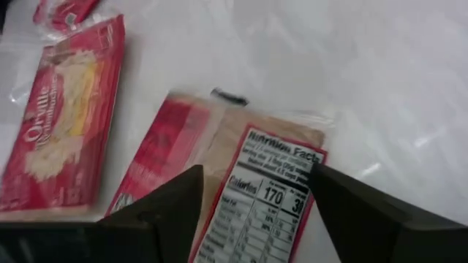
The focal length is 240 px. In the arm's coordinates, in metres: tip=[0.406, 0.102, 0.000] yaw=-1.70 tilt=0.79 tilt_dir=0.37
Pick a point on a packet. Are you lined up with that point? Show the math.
Packet: at (77, 55)
Going straight down, the gripper lands at: (263, 174)
Gap right in the picture: about -0.144 m
Gap up in the picture: about 0.100 m
Picture right, in the arm's axes = (cos(yaw), sin(yaw)) = (cos(-1.70), sin(-1.70)) = (-0.129, -0.992)
Picture up, in the arm's axes = (-sin(yaw), cos(yaw)) = (0.992, -0.129)
Move = gap right * picture right + gap up * picture up = -0.144 * (-0.129, -0.992) + 0.100 * (0.992, -0.129) = (0.118, 0.130) m
Goal = tip + move = (0.406, 0.102) + (0.118, 0.130) = (0.524, 0.232) m
Distance to move = sqrt(0.118^2 + 0.130^2) = 0.176 m
Lined up (within 0.02 m)? 0.176 >= 0.02, so no
